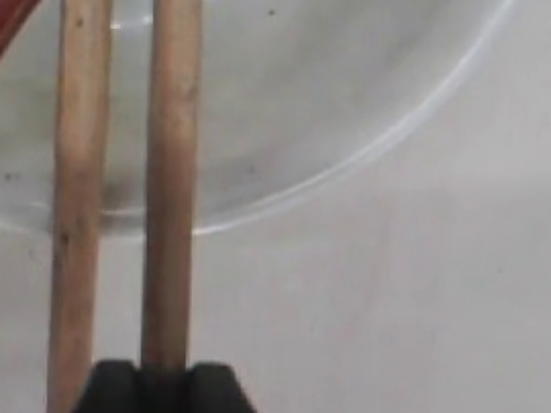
Between point column 13, row 291 and point column 47, row 35, what's the distance (centimetres)? 5.1
Depth reading at point column 372, row 195 (centimetres)? 20.6
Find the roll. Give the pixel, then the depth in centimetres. can't see any roll
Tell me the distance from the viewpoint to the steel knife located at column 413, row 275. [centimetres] not found
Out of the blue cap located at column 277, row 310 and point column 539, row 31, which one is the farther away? blue cap not visible
Of the two, the bowl located at column 466, row 41 and point column 498, row 371, which is closest to the camera? bowl located at column 466, row 41
